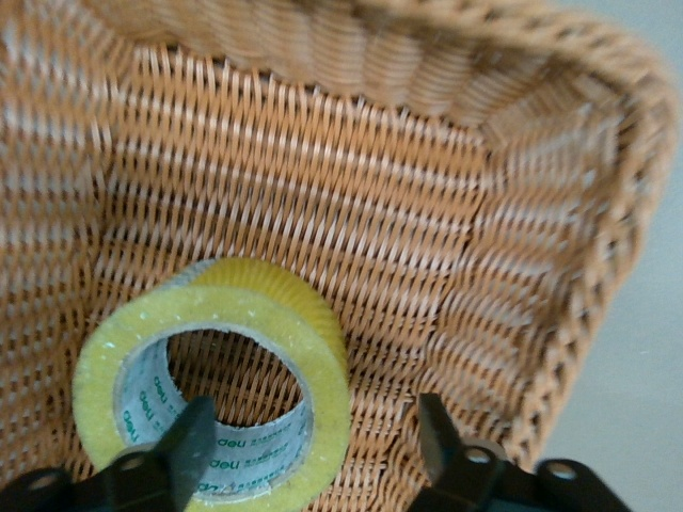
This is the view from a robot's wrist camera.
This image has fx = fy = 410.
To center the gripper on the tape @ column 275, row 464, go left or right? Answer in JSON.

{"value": "left"}

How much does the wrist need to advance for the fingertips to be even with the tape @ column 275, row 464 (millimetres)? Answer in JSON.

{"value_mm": 13}

